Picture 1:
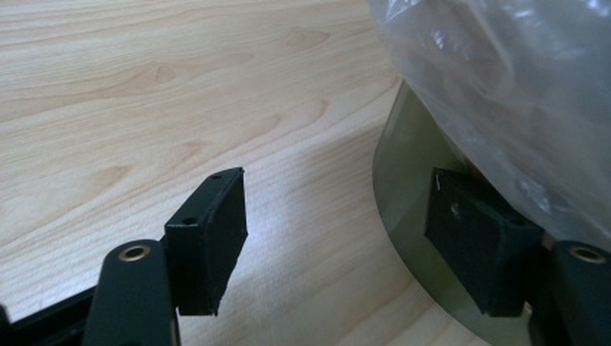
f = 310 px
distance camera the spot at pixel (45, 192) 13.3 centimetres
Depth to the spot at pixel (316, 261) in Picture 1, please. 13.9 centimetres
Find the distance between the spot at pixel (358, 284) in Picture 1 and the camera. 13.6 centimetres
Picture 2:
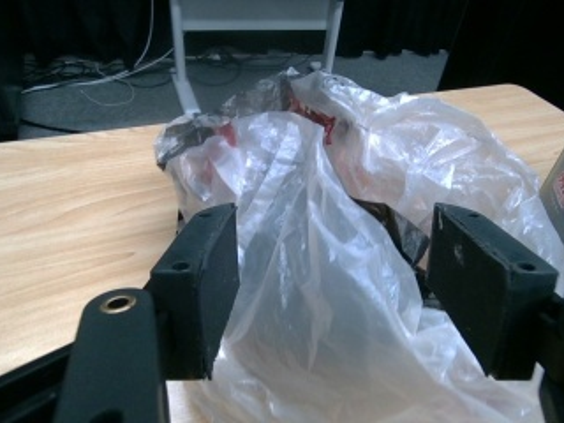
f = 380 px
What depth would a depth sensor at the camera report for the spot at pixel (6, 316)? 25.1 centimetres
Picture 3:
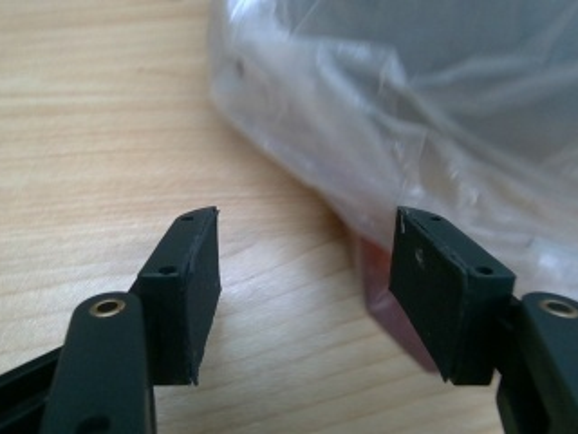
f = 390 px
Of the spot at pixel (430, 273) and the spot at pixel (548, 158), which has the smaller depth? the spot at pixel (430, 273)
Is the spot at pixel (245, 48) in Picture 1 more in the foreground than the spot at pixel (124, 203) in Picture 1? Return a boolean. false
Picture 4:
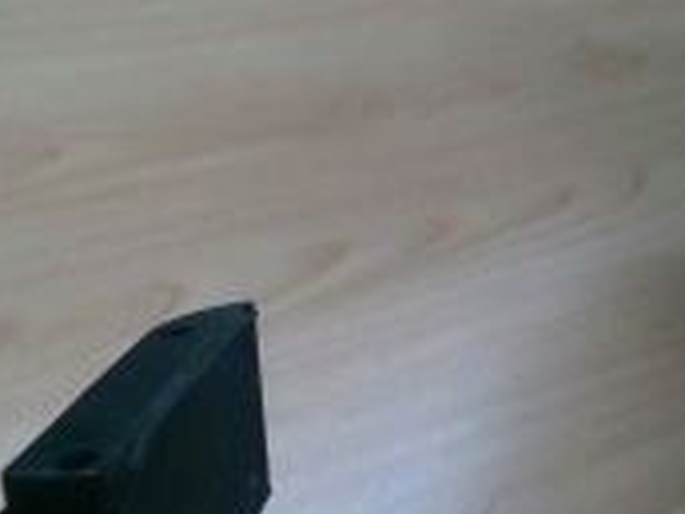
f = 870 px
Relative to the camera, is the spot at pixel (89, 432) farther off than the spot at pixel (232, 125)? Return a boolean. false
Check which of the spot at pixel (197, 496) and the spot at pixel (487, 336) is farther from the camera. the spot at pixel (487, 336)
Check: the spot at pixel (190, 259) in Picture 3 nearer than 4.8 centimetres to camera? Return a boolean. false
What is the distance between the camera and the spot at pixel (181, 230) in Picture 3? 8.7 centimetres
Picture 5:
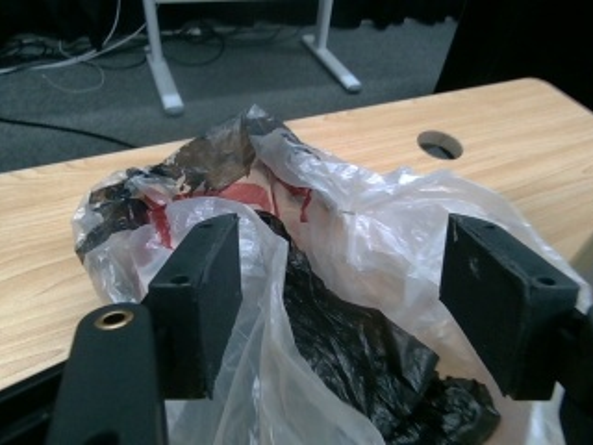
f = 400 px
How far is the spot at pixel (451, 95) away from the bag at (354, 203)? 40.0 centimetres
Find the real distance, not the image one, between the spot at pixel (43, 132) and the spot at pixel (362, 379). 146.7 centimetres
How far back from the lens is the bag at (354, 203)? 16.9 centimetres
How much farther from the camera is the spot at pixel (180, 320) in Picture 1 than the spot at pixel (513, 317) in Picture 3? 4.6 centimetres
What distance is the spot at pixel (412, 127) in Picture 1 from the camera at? 10.7 centimetres
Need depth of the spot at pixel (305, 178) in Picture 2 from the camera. 18.8 centimetres
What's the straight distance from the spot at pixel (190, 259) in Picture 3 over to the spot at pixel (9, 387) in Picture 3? 3.5 centimetres
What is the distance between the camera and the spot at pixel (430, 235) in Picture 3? 8.6 centimetres
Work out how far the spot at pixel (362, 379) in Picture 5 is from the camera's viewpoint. 16.6 centimetres
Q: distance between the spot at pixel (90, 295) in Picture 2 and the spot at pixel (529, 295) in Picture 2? 27.1 centimetres
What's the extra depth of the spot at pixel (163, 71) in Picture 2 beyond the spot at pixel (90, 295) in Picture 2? 158.3 centimetres
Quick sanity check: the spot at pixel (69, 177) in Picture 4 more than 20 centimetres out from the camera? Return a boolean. true
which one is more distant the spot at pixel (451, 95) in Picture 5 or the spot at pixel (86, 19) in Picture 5 the spot at pixel (86, 19) in Picture 5
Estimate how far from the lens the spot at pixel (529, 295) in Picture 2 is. 6.7 centimetres
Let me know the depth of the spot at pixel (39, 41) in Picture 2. 169.4 centimetres
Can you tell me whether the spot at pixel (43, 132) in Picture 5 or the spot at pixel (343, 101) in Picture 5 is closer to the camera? the spot at pixel (43, 132) in Picture 5
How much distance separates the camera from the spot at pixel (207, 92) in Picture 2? 175.8 centimetres
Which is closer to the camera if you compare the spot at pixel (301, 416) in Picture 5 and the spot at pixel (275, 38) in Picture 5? the spot at pixel (301, 416) in Picture 5
